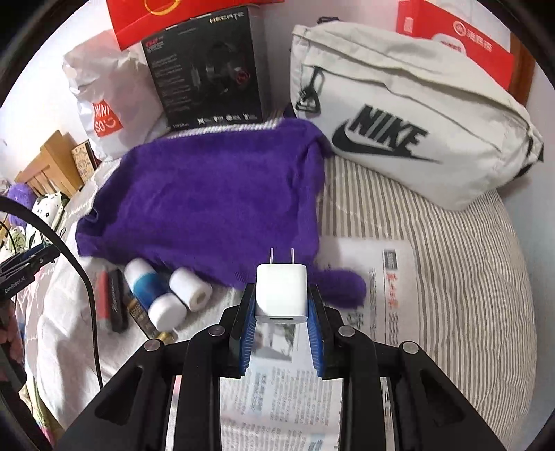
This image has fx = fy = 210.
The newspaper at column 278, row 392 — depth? 5.6 in
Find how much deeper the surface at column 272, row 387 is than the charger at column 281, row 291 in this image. 1.8 in
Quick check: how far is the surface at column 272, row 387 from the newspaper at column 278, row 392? 0.3 in
